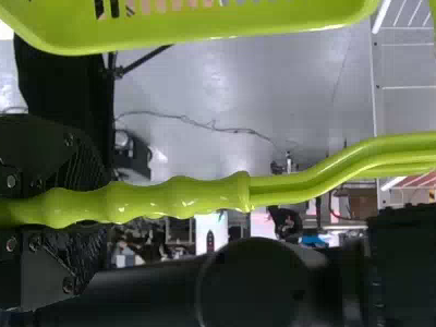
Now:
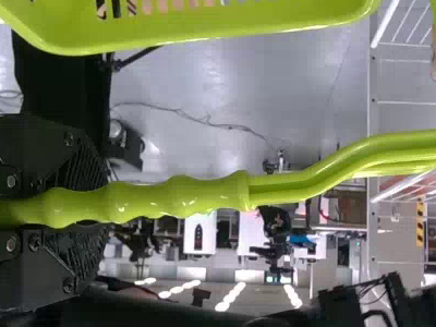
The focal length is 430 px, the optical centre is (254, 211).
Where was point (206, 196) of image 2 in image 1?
moved
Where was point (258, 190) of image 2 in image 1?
moved
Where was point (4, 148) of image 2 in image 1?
on the gripper
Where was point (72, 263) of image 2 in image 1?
on the gripper
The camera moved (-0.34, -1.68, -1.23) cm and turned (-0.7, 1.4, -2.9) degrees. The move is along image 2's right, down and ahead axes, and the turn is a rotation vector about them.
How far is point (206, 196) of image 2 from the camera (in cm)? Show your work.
In image 1: it moved, so can't triangulate
Depth by eye ≈ 16.3 cm
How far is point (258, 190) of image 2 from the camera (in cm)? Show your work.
In image 1: it moved, so can't triangulate
Depth by eye ≈ 16.6 cm
